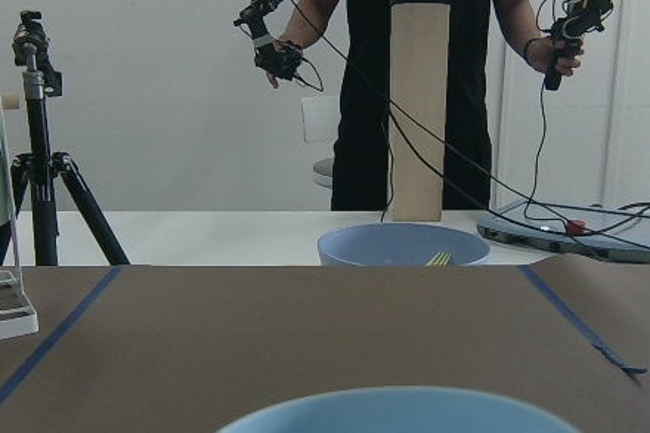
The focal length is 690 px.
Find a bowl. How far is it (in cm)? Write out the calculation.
Pixel: (381, 243)
Edge pixels: (318, 243), (488, 243)
Apparent size = 488 - 318 = 170 px
Actual size ≈ 19.6 cm
Distance from the camera = focal length · actual size / apparent size = 690 · 19.6 / 170 = 79.6 cm
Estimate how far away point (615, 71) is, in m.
2.54
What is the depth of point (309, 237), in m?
1.17
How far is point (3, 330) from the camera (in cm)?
49.9
